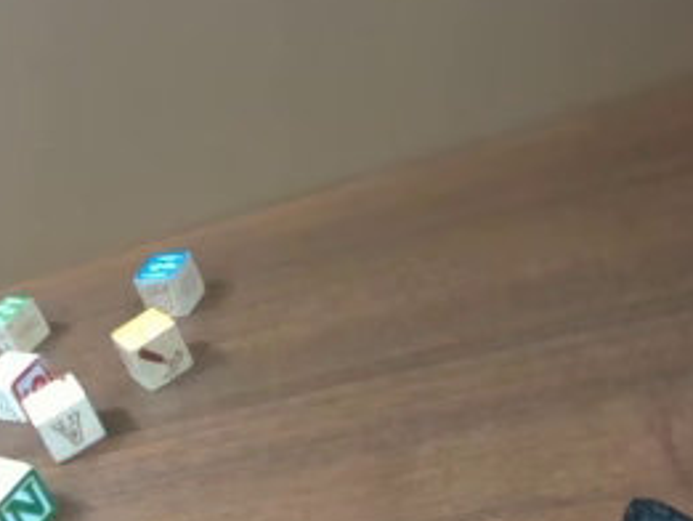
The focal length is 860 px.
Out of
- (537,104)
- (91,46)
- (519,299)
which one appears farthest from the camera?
(537,104)

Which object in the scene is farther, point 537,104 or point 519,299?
point 537,104

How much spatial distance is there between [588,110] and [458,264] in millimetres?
185

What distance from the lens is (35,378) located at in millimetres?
481

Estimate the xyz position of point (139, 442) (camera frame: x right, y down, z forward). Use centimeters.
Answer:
(-10.7, 9.3, 43.4)

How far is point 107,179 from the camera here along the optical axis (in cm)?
61.9

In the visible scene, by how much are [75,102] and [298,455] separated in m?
0.326

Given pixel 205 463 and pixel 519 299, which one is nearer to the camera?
pixel 205 463

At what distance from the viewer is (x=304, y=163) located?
62.3 centimetres

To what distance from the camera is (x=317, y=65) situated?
1.926 ft

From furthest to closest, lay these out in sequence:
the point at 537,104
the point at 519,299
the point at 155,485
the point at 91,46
the point at 537,104 > the point at 91,46 > the point at 519,299 > the point at 155,485

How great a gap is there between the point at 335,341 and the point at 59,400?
0.485ft

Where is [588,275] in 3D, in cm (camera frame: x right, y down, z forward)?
(11.6, 0.7, 45.2)

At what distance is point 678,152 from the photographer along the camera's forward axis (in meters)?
0.526

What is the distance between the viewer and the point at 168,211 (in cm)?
63.6

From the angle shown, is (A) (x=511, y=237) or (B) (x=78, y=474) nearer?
(B) (x=78, y=474)

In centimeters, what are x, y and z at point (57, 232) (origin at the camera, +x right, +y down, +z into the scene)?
(-22.3, -2.1, 63.9)

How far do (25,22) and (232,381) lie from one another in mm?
294

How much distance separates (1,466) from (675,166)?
396 millimetres

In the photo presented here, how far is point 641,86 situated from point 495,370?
11.48 inches

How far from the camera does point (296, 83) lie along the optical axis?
59.2 centimetres

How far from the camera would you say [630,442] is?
352 mm

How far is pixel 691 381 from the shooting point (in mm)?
372
